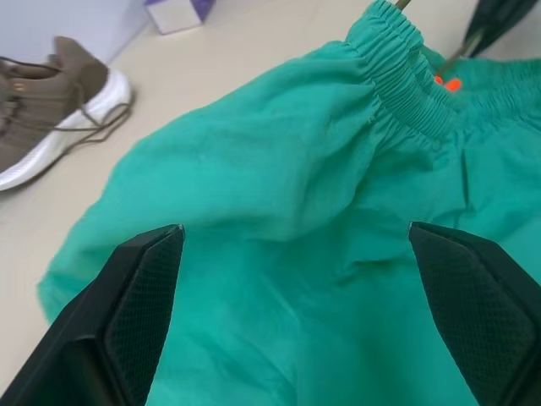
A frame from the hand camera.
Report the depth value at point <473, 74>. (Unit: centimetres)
Approximately 25.1 cm.
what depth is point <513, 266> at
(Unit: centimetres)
Maybe 7.0 cm.
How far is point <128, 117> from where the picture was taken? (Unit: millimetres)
Around 486 mm.
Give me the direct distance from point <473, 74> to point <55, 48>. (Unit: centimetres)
50.9 cm or so.
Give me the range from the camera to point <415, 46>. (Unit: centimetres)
17.1 cm, roughly.
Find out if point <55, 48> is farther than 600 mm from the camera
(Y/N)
N
